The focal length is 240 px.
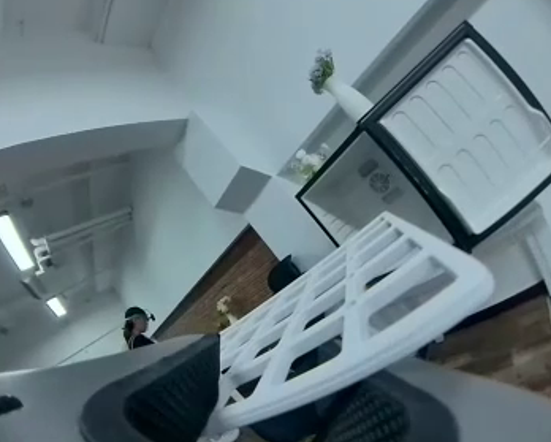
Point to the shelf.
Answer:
(360, 292)

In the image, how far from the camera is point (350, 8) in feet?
2.792

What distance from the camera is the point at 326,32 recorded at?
951 mm

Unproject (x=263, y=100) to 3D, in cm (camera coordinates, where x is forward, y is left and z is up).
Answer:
(126.3, 6.3, 67.7)

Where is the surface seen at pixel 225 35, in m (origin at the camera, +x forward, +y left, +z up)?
(1.225, 0.291, 1.127)

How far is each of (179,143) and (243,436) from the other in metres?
2.435

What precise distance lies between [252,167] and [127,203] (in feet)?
8.121

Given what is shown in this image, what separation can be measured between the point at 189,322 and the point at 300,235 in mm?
2755

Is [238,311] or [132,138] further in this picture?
[238,311]

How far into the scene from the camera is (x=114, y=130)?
1.058 m

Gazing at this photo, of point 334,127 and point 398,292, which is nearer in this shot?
point 398,292

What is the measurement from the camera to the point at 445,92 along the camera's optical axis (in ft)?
1.575

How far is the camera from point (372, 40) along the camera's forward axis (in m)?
0.864

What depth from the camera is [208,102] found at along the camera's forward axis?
4.809ft

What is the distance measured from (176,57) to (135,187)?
1.654m

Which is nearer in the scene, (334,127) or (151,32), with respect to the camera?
(334,127)

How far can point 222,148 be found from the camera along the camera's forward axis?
130.3cm

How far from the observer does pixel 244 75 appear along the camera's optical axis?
1.263 metres
